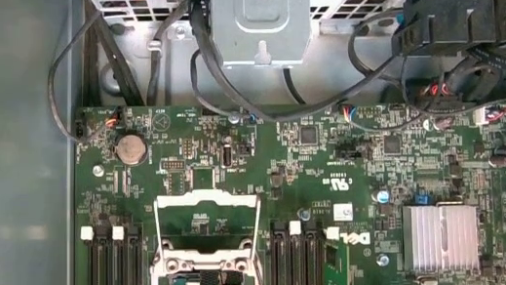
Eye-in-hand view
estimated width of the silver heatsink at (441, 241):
47 mm
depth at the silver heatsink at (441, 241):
253 mm
